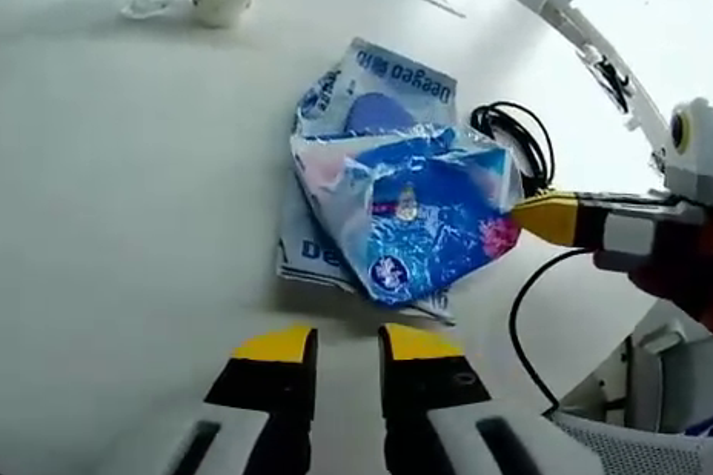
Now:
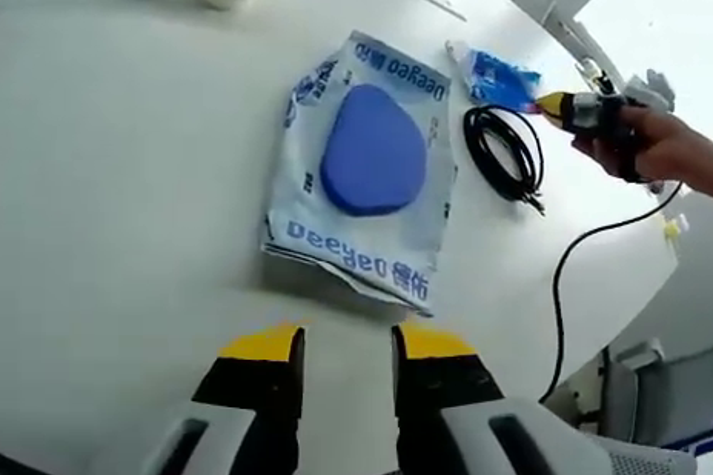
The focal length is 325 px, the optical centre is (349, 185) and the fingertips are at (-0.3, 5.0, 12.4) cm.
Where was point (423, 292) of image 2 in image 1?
[443, 301]
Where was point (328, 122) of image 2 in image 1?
[335, 135]
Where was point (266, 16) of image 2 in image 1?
[263, 30]
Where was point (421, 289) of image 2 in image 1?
[441, 299]
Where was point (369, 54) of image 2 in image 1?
[371, 61]
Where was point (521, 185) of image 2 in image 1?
[534, 181]
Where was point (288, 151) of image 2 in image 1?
[296, 168]
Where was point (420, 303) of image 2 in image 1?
[442, 313]
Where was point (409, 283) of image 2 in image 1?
[429, 294]
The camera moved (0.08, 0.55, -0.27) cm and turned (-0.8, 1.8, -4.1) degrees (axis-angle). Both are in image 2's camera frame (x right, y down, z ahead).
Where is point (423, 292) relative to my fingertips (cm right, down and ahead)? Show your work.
In image 1: (443, 301)
Lens distortion: small
Corrected for the turn = (443, 301) rotated by (0.8, -1.8, 4.1) degrees = (423, 301)
Shift in y = 301 - 292 = 9 px, too small to triangulate
Estimated depth ≈ 17.4 cm
Right of the camera ≈ 4.2 cm
Down from the camera ≈ 6.1 cm
From the fingertips = (right, down, depth) - fingertips = (4.2, 6.1, 17.4) - (-0.3, 5.0, 12.4) = (4.5, 1.1, 5.0) cm
Between the fingers? no
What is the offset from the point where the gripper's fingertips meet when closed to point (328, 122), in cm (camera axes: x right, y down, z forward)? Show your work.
In image 1: (335, 135)
Lens distortion: small
Corrected for the turn = (335, 135) rotated by (0.8, -1.8, 4.1) degrees = (329, 129)
Shift in y = 129 - 122 = 7 px, too small to triangulate
Estimated depth ≈ 21.6 cm
Right of the camera = (x - centre x) × depth / focal length = (328 - 349) × 21.6 / 325 = -1.4 cm
Down from the camera = (y - centre y) × depth / focal length = (122 - 185) × 21.6 / 325 = -4.2 cm
From the fingertips = (right, down, depth) - fingertips = (-1.4, -4.2, 21.6) - (-0.3, 5.0, 12.4) = (-1.1, -9.2, 9.2) cm
Between the fingers? no
